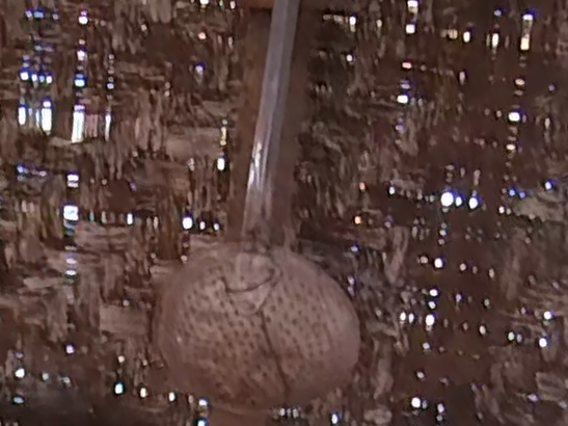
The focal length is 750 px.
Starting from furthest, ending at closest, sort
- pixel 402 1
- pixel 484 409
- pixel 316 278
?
pixel 484 409
pixel 402 1
pixel 316 278

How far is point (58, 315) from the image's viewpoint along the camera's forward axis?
0.864 meters

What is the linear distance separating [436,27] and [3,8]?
463 millimetres

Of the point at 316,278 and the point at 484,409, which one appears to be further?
the point at 484,409

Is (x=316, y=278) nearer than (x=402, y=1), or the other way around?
(x=316, y=278)

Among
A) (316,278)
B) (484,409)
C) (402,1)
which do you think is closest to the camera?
(316,278)

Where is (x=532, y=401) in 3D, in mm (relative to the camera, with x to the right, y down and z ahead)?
(280, 212, 855)

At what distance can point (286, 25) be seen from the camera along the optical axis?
2.045ft

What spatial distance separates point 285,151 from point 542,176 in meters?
0.279

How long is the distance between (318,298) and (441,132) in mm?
270

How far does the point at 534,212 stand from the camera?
816mm

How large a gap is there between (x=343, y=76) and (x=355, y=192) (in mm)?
128

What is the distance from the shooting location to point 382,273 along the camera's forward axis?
84.6 centimetres

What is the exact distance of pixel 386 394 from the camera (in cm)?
87.9

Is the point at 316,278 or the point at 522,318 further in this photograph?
the point at 522,318

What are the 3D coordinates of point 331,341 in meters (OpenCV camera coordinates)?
(0.042, 0.112, 0.659)

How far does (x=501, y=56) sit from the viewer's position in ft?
2.601

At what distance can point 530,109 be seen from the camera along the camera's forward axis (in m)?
0.798

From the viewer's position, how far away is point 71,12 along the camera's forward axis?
0.787 m

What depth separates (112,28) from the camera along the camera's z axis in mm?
788

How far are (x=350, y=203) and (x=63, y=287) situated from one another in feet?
1.116

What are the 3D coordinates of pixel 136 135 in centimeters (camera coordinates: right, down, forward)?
(-16.1, -8.4, 80.9)

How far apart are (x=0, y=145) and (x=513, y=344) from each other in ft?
2.009
